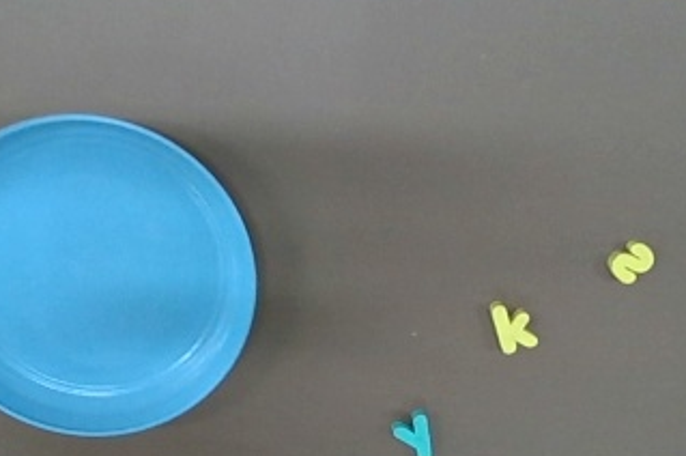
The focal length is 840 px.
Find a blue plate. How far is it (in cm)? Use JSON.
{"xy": [89, 280], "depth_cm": 50.3}
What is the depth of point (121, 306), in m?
0.507
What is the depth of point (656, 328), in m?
0.511
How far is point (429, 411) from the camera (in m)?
0.532
